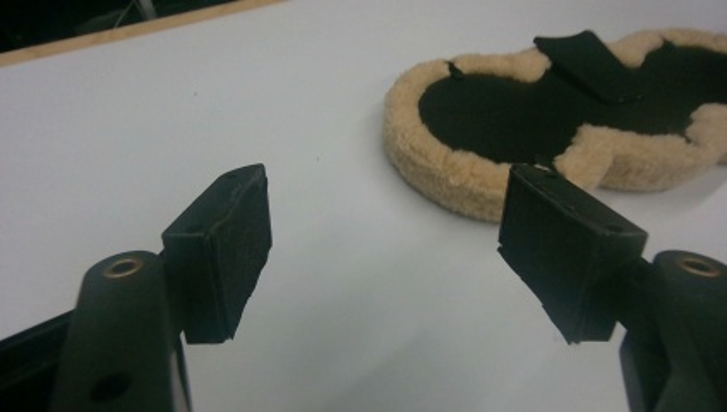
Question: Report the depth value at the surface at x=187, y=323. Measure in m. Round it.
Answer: 0.08 meters

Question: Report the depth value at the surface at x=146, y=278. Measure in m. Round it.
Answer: 0.07 meters

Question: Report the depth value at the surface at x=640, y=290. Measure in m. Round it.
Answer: 0.07 meters

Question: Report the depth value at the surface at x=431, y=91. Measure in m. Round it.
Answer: 0.23 meters

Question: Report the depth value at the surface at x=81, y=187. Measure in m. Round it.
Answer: 0.21 meters

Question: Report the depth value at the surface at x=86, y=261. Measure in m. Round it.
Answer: 0.18 meters

